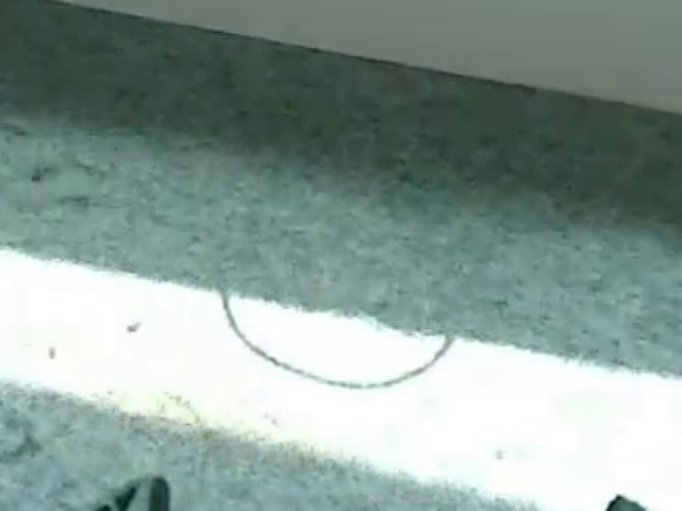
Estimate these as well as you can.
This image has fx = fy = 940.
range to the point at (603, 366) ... 35.4cm
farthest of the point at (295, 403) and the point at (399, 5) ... the point at (399, 5)
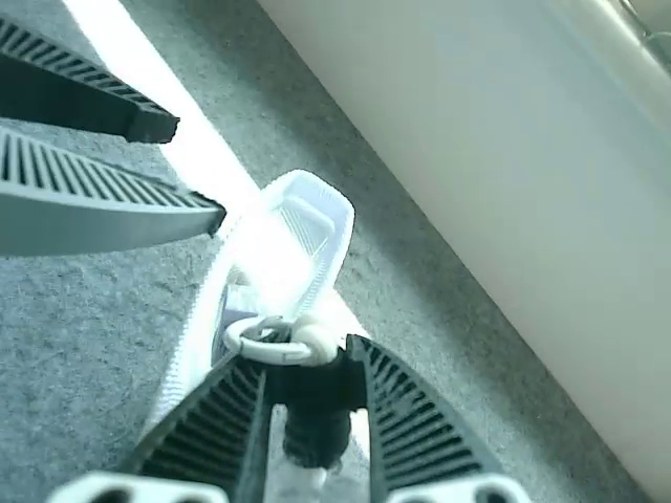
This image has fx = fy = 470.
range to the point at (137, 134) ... 15.8cm
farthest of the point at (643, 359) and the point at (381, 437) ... the point at (643, 359)
